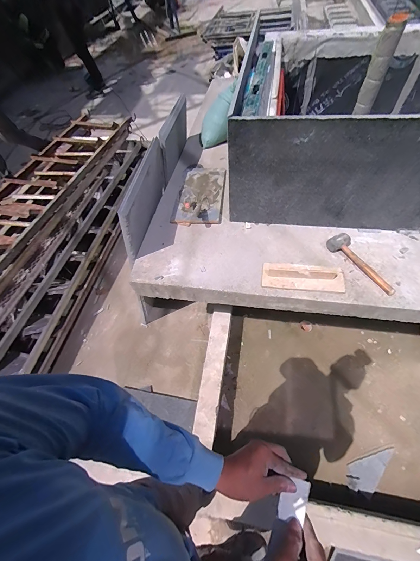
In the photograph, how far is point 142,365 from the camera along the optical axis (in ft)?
5.86

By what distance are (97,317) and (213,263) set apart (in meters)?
1.27

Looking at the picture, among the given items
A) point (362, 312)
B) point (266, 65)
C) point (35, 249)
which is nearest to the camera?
point (362, 312)

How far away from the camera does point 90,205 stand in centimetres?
224.6

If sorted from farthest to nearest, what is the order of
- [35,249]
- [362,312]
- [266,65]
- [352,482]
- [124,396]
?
[35,249]
[266,65]
[352,482]
[362,312]
[124,396]

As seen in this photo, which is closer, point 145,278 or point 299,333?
point 145,278

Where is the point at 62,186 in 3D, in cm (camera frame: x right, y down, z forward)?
(-118.4, -75.7, 208.3)

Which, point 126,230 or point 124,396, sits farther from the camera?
point 126,230

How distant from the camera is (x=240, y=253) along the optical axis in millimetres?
1246

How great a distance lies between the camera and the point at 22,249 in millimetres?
1698

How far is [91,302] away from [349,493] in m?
2.06

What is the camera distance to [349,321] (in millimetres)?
1790

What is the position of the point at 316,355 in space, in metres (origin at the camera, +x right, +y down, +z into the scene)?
(0.694, 0.487, 1.694)

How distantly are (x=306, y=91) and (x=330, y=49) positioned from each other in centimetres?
27.9

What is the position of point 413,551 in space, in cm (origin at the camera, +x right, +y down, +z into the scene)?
(79.4, 105.6, 101.1)

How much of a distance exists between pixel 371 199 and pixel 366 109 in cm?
42.4

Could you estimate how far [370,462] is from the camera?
1.35m

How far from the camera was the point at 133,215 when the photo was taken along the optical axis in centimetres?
117.4

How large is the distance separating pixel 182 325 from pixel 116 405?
152.1cm

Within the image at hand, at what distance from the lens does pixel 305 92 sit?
2.10 meters

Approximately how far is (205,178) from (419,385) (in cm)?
180.1

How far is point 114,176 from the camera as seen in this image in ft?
8.38

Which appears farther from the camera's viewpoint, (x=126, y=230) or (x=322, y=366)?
(x=322, y=366)
